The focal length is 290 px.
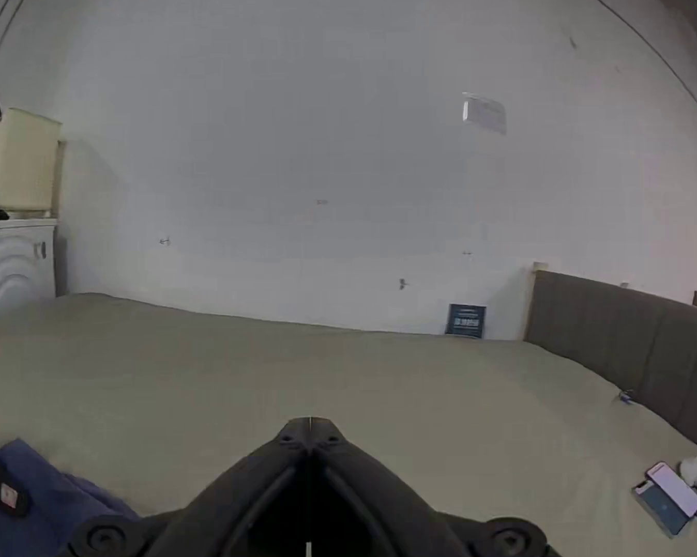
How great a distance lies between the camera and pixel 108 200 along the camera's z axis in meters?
0.984

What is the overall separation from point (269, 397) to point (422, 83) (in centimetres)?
126.3

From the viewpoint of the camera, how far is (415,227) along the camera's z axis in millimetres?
1121

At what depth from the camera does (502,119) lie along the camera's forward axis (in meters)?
1.096

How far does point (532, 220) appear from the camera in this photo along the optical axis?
1161 millimetres

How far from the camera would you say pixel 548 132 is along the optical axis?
44.13 inches

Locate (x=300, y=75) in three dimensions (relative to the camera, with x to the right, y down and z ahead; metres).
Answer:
(-0.171, -0.827, 1.001)

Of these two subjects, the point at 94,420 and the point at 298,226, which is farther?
the point at 298,226

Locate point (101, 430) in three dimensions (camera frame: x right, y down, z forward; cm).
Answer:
(-36.8, 23.0, 29.6)

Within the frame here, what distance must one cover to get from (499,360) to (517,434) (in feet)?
1.414

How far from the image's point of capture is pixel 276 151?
1.037 meters

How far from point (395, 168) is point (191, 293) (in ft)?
3.120

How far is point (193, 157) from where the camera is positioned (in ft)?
3.300

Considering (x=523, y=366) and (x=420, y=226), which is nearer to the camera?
(x=523, y=366)

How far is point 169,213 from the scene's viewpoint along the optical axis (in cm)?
102.5

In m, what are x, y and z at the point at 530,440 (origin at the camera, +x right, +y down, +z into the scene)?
(0.348, 0.290, 0.428)

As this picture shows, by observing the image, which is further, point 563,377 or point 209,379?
point 563,377

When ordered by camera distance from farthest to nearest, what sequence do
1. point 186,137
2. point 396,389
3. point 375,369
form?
point 186,137, point 375,369, point 396,389

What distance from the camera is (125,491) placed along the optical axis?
8.42 inches

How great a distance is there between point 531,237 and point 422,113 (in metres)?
0.712

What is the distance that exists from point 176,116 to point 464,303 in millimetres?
1445

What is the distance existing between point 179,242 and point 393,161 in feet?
2.979

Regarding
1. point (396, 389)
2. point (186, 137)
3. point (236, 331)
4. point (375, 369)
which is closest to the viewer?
point (396, 389)
